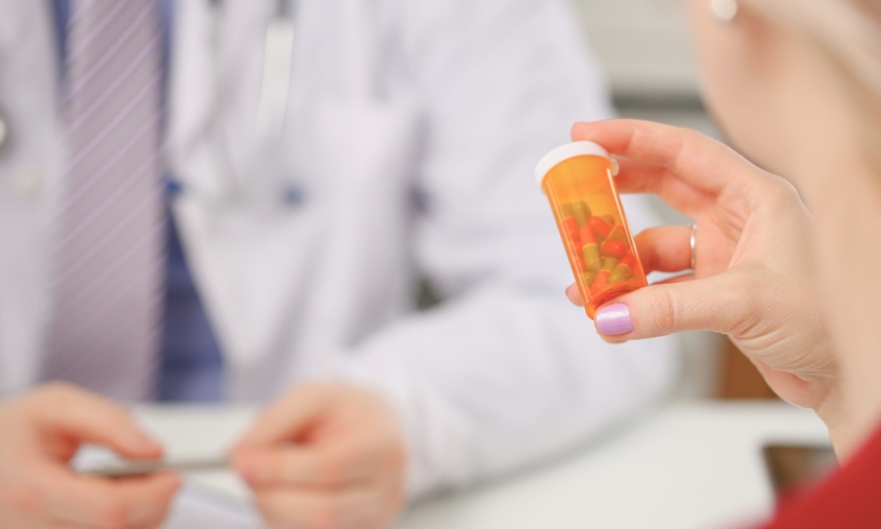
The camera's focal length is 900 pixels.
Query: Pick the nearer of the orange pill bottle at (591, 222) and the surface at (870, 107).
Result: surface at (870, 107)
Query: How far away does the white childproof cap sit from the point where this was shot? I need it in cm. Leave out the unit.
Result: 38.2
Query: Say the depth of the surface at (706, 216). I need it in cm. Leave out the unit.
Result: 38.0
